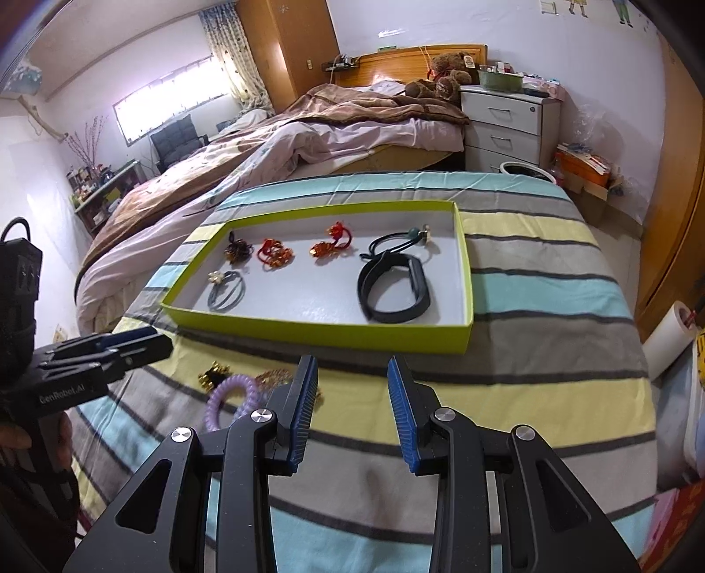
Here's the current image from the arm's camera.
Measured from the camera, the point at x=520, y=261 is 8.4 inches away.
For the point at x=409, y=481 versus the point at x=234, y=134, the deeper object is the point at x=234, y=134.
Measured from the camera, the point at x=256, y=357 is 8.0 inches away.
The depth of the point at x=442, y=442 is 2.8 inches.
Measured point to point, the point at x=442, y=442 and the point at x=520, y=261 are 8.2 inches apart.
